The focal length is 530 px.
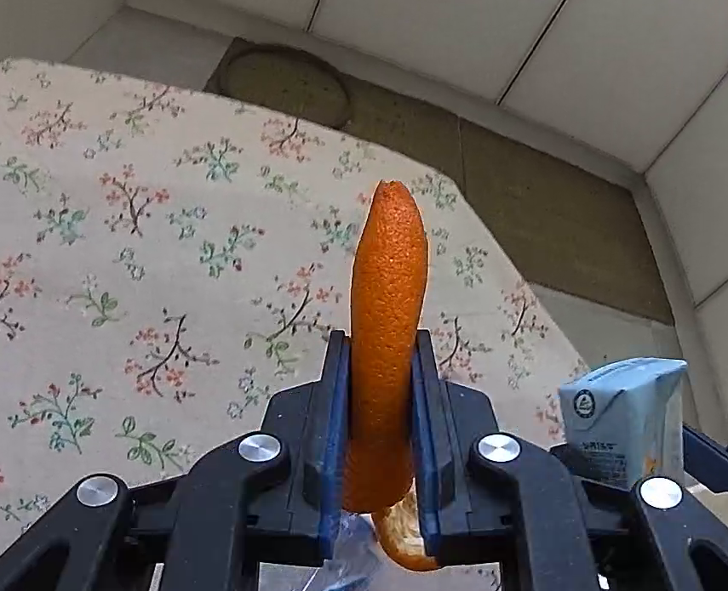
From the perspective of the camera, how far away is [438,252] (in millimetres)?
422

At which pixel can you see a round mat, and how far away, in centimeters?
(286, 82), 90.7 centimeters

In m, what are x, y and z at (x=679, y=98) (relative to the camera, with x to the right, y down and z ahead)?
(0.656, -0.389, 0.892)

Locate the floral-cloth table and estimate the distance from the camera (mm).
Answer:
(43, 260), 291 mm

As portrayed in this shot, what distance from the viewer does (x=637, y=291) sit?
3.098 feet

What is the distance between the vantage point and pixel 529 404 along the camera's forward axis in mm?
373

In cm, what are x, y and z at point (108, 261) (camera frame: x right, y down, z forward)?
(-16.3, -1.7, 30.8)

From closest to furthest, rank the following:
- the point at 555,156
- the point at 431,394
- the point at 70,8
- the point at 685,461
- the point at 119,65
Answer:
the point at 431,394 → the point at 685,461 → the point at 70,8 → the point at 119,65 → the point at 555,156

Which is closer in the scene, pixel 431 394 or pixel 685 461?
pixel 431 394

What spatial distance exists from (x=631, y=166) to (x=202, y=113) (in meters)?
0.999

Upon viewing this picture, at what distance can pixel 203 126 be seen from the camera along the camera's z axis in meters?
0.392

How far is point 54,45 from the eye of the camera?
68.1 centimetres

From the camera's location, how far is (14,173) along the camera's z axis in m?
0.311

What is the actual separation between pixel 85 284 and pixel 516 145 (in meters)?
0.968

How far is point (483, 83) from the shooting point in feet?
3.080

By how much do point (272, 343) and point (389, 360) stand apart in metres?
0.229

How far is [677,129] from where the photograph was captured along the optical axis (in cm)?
95.3

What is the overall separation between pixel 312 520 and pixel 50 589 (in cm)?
4.0

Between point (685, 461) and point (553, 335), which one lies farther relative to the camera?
point (553, 335)
